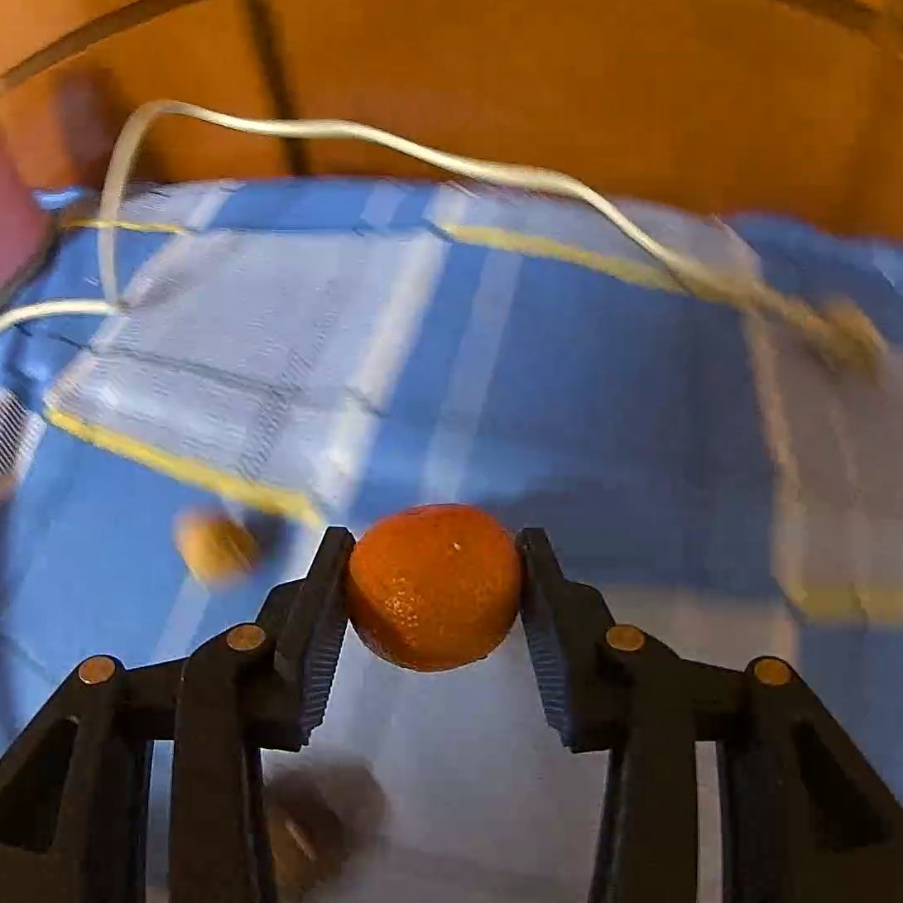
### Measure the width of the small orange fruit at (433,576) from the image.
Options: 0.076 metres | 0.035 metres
0.035 metres

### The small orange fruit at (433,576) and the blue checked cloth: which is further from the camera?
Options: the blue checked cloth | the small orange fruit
the blue checked cloth

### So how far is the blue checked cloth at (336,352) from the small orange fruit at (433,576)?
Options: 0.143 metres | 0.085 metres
0.143 metres

